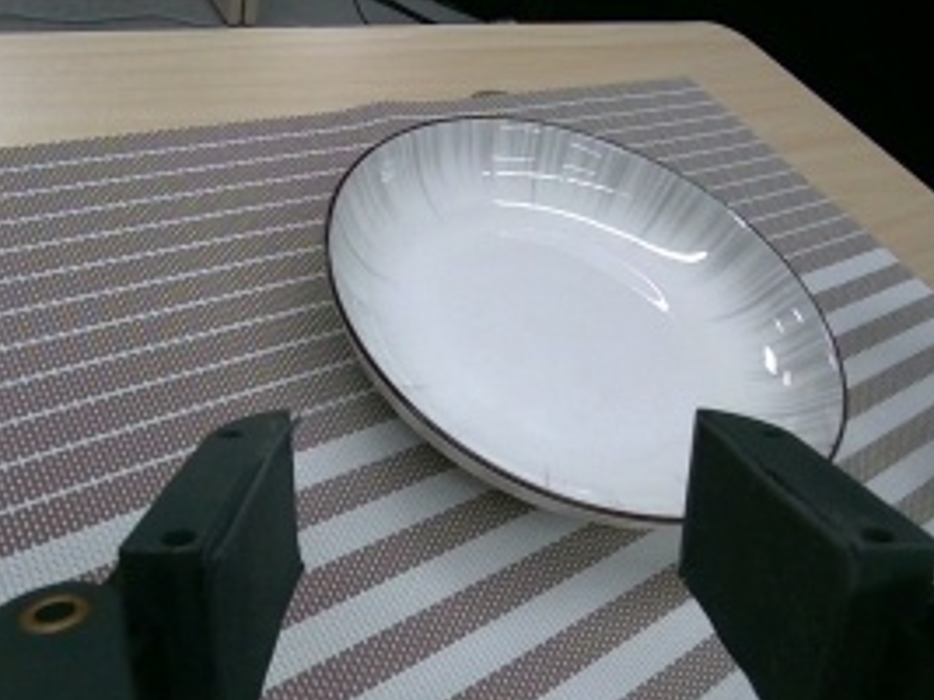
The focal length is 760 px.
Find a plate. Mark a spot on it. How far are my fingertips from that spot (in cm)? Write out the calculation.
Where the fingertips would meet: at (502, 467), depth ≈ 11.4 cm
Plate: at (568, 302), depth ≈ 28.7 cm
Ahead = object depth − fingertip depth = 28.7 − 11.4 = 17.3 cm
Right of the fingertips ≈ 4.0 cm
Down from the fingertips ≈ -5.1 cm
Total distance = √(ahead² + right² + down²) = √(17.3² + 4.0² + (-5.1)²) = 18.5 cm
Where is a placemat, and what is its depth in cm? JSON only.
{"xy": [33, 306], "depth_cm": 22.7}
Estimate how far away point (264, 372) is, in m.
0.235
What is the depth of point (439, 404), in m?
0.237
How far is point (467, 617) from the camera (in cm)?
20.4
